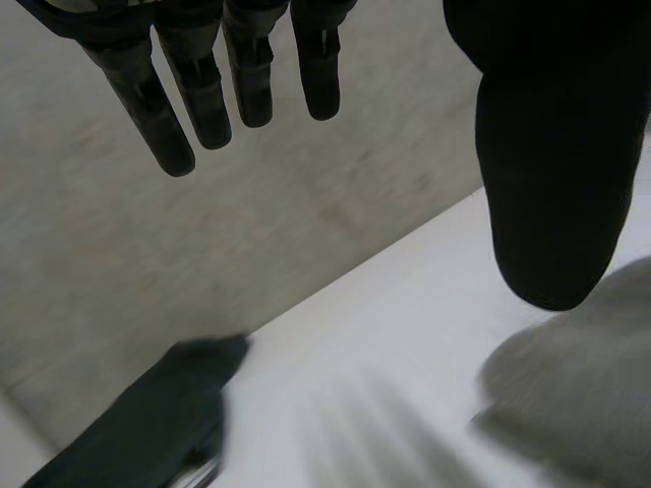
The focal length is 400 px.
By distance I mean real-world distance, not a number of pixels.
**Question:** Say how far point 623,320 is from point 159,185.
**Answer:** I'd say 61.7cm.

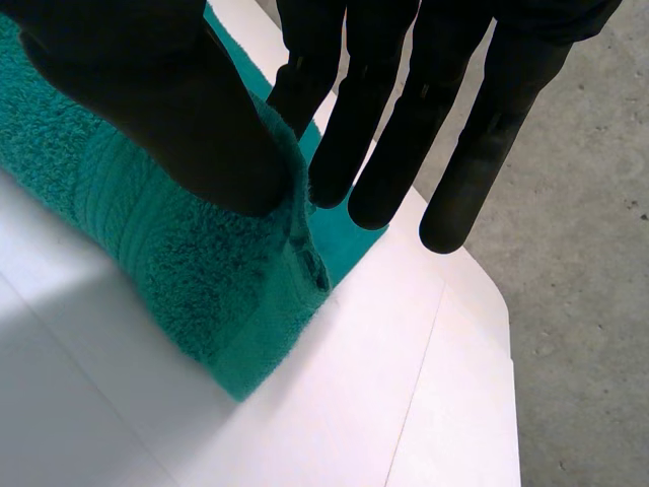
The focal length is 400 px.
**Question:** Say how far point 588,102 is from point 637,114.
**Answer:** I'd say 5.6cm.

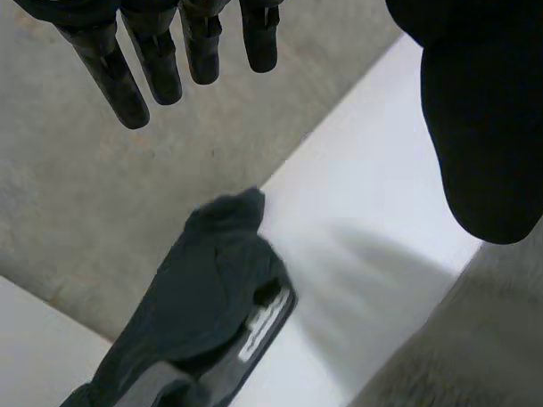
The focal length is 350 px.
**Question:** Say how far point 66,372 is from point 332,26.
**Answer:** I'd say 67.5cm.

